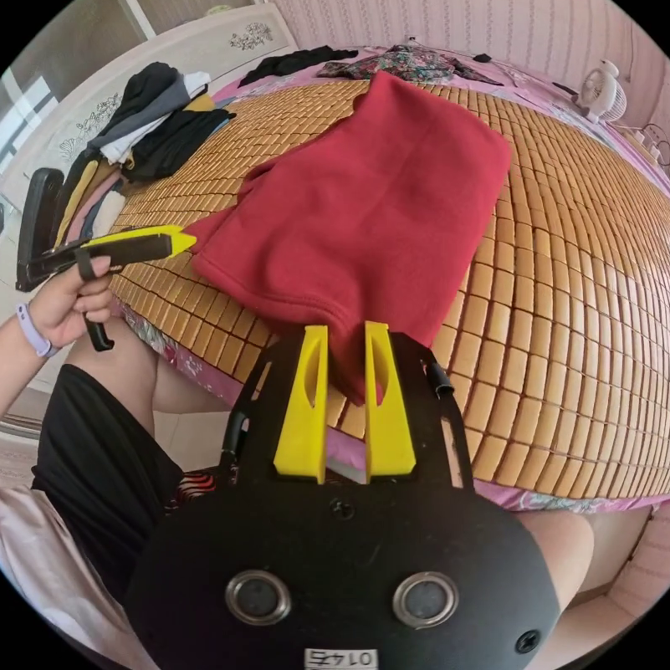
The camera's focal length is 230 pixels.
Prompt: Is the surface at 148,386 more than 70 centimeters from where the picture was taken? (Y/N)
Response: N

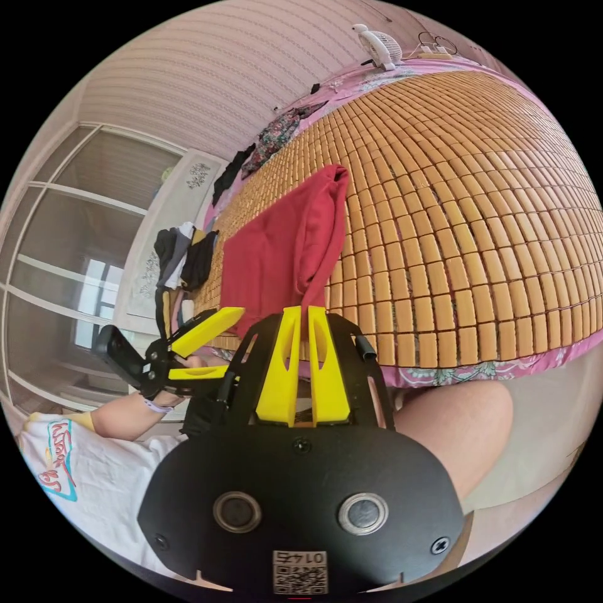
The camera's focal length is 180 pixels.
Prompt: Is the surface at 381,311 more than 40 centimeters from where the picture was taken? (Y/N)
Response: N

